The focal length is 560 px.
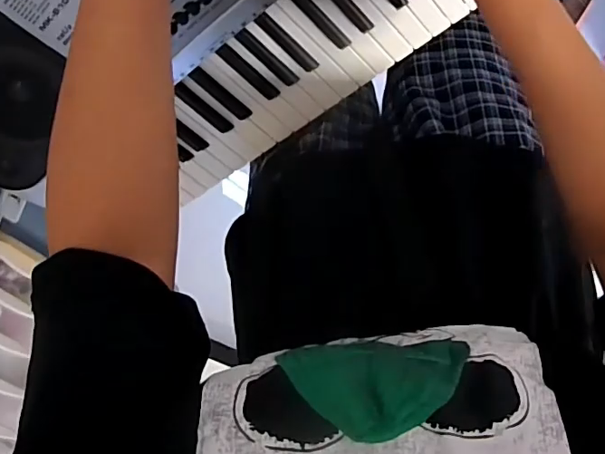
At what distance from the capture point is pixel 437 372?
0.256 metres

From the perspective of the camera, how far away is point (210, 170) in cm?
64.0

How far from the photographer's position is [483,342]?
0.895 feet

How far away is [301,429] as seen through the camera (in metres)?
0.235

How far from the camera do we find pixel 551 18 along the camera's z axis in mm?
317

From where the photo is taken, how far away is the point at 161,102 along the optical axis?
30.3cm

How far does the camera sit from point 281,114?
583 millimetres

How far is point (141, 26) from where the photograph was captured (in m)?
0.281
